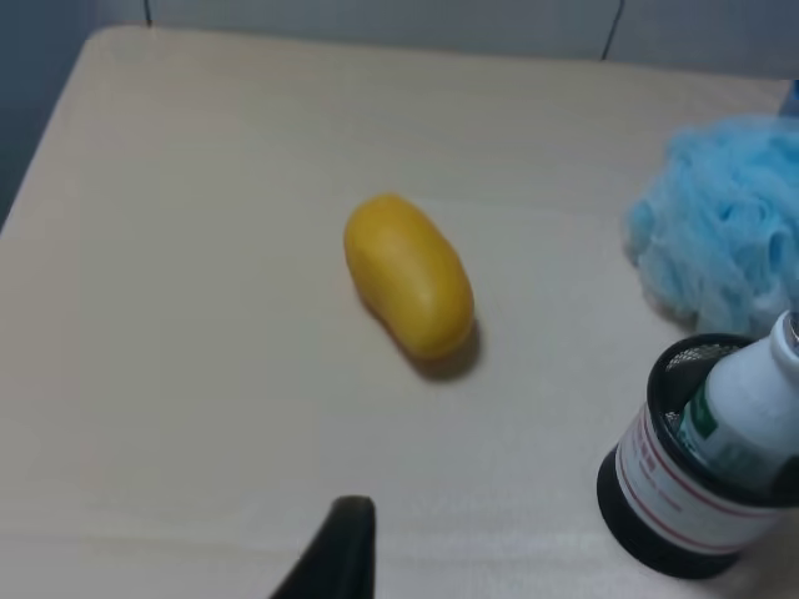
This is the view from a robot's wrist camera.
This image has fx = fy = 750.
> Exceeds 5 in in width: the yellow fruit?
No.
> What is the real-world size of the yellow fruit at its longest? Use inches.
Estimated 4.1 in.
> Give the depth of the cup relative to the camera. Use inches.
About 12.8 in.
> Estimate how far from the lens the bottle is. Use inches.
I'd estimate 12.5 in.
